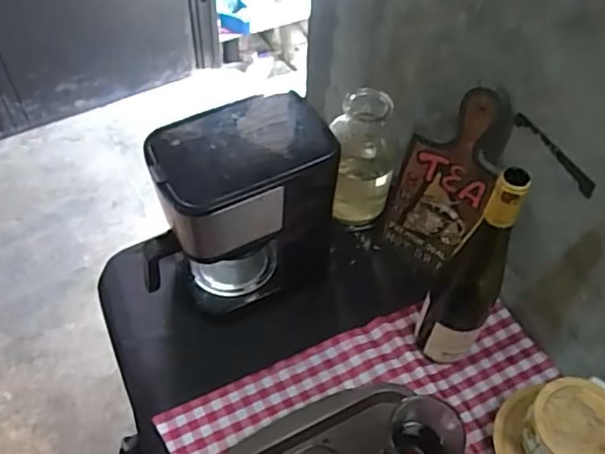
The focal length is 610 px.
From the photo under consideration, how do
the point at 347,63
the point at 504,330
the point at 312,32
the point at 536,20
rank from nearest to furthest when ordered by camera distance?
the point at 536,20 → the point at 504,330 → the point at 347,63 → the point at 312,32

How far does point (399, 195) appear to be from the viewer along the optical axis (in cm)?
85.1

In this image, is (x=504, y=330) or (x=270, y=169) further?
(x=504, y=330)

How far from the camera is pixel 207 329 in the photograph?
0.815 m

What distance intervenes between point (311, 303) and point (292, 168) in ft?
0.788

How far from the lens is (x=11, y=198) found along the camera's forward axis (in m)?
1.880

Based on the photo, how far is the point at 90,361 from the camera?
1544 millimetres

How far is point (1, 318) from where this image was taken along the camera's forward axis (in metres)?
1.623

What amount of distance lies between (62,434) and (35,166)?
870mm

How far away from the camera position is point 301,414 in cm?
74.5

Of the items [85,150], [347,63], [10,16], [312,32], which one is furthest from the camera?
[85,150]

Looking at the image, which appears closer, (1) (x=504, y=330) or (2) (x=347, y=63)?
(1) (x=504, y=330)

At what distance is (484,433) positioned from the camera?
2.447ft

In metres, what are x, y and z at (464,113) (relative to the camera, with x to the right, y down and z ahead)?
(0.194, -0.136, 0.731)

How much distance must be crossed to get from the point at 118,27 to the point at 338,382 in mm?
1646

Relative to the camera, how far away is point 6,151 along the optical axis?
1.976 metres

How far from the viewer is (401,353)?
79.7cm

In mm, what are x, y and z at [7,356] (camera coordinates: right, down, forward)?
(-750, 329, 1554)

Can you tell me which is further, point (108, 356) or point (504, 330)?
point (108, 356)

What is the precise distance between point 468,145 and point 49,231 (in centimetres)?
146.2

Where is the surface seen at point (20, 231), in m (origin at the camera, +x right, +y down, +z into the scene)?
(-0.848, 0.013, 1.839)

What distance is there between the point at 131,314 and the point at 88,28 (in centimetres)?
141.3

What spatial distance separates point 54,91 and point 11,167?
0.987ft
